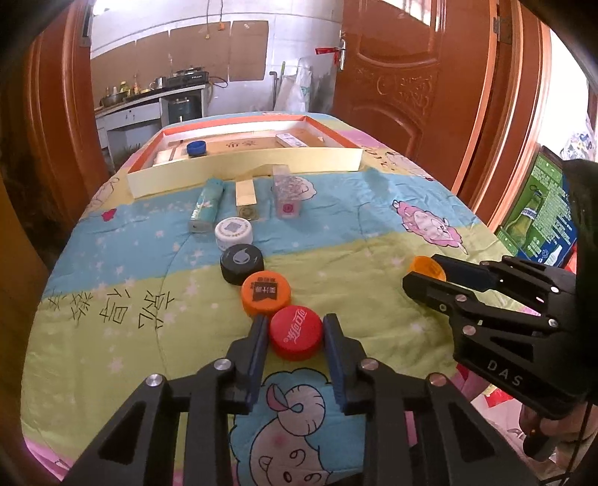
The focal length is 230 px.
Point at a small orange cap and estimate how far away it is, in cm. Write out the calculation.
Pixel: (264, 291)
Endpoints: (241, 294), (290, 291)
Size in pixels = √((290 - 241)² + (294 - 291)²) = 49 px
True size ≈ 2.9 cm
Distance = focal length · true size / size in pixels = 230 · 2.9 / 49 = 13.6 cm
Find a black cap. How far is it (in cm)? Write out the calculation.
Pixel: (242, 260)
Endpoints: (222, 275), (259, 250)
Size in pixels = √((259 - 222)² + (275 - 250)²) = 45 px
True size ≈ 3.0 cm
Distance = focal length · true size / size in pixels = 230 · 3.0 / 45 = 15.3 cm
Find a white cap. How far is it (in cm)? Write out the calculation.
Pixel: (231, 231)
Endpoints: (215, 237), (251, 227)
Size in pixels = √((251 - 215)² + (237 - 227)²) = 37 px
True size ≈ 2.8 cm
Distance = focal length · true size / size in pixels = 230 · 2.8 / 37 = 17.4 cm
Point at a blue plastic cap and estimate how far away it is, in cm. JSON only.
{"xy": [196, 149], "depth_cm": 28.3}
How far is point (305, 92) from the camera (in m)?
1.269
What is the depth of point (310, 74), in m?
1.194
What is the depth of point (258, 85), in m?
1.631
